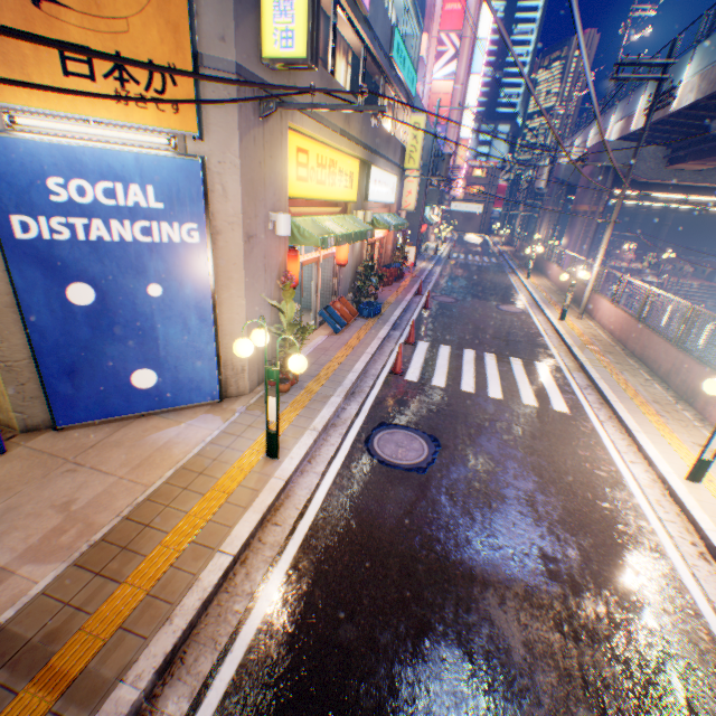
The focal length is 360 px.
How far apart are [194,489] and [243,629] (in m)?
2.08

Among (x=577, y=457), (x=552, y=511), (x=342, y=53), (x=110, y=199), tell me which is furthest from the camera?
(x=342, y=53)

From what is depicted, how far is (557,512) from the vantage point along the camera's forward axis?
5723 millimetres

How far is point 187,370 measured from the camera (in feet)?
22.1

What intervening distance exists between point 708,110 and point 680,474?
20.7 m

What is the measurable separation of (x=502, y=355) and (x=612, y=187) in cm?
2397

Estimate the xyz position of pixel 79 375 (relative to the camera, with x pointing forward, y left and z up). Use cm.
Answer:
(591, 459, -29)

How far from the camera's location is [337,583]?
14.3 ft

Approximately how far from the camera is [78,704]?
3014mm

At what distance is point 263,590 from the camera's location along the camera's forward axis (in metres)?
4.21

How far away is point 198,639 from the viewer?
12.1 feet

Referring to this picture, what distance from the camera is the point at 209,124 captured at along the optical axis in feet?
18.4

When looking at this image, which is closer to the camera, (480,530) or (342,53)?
(480,530)

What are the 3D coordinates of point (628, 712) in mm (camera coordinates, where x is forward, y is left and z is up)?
(3459, -2610, -3421)

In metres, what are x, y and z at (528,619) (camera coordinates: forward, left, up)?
(4.18, -1.99, -3.05)

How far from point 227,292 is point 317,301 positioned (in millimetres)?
5051

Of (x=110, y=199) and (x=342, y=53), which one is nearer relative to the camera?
(x=110, y=199)

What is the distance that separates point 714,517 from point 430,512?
4.51 m

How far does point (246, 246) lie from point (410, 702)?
6749 mm

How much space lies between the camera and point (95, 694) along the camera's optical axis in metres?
3.08

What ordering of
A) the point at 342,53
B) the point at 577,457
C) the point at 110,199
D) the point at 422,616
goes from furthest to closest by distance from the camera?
the point at 342,53
the point at 577,457
the point at 110,199
the point at 422,616

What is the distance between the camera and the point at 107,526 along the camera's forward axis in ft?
15.0

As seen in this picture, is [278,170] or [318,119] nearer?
[278,170]
